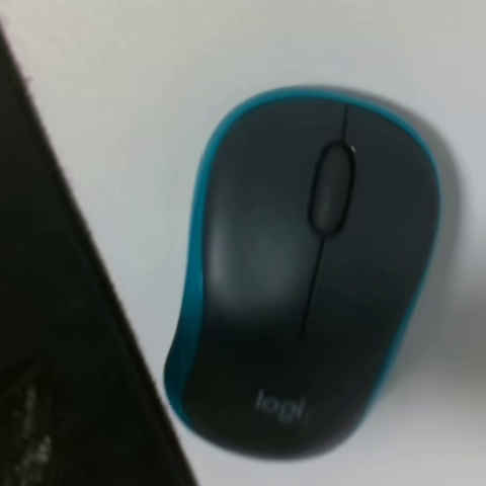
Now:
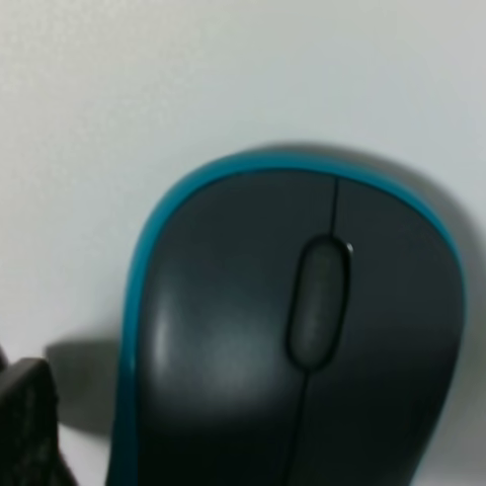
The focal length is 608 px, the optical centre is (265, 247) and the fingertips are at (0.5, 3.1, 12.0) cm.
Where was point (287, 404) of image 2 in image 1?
[307, 262]
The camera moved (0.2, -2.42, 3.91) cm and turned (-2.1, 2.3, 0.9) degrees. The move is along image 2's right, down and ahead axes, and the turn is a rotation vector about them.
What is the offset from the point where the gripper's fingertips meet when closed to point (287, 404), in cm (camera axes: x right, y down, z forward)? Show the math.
Same point in image 1: (307, 262)
Lens distortion: small
Corrected for the turn = (307, 262) rotated by (2.1, -2.3, -0.9) degrees = (283, 239)
Parallax in y = 239 - 404 = -165 px
Pixels from centre = 239 - 247 = -8 px
Depth = (focal length * move down - pixels from centre * move ahead) / parallax = (608 * (-2.42) - (-8) * 3.91) / (-165) = (-1471.36 - (-31.28)) / (-165) = -1440.08 / (-165) = 8.7 cm
Right of the camera = (x - centre x) * depth / focal length = (287 - 265) * 8.7 / 608 = 0.3 cm
Down from the camera = (y - centre y) * depth / focal length = (404 - 247) * 8.7 / 608 = 2.2 cm
Offset = (right, down, depth) - fingertips = (0.3, 2.2, 8.7) - (0.5, 3.1, 12.0) = (-0.2, -0.9, -3.3) cm
Between the fingers? no
